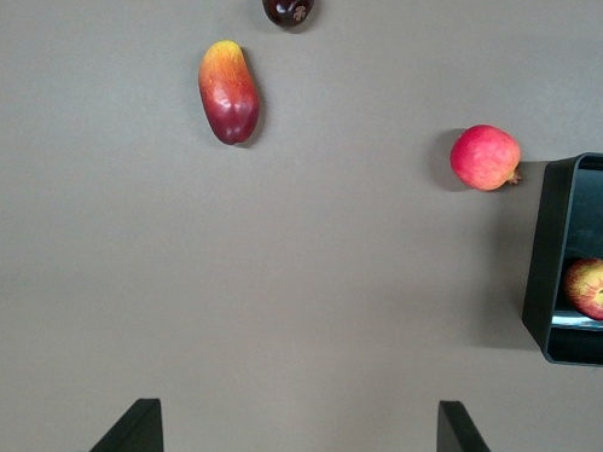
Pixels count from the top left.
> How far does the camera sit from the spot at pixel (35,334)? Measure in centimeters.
Approximately 70 cm.
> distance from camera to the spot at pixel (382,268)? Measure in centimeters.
63 cm.
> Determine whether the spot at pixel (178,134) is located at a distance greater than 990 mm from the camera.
No.
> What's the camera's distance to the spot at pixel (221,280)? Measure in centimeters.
66 cm.
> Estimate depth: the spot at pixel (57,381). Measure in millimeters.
703 mm, roughly.
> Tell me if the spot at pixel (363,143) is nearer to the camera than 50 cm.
No.
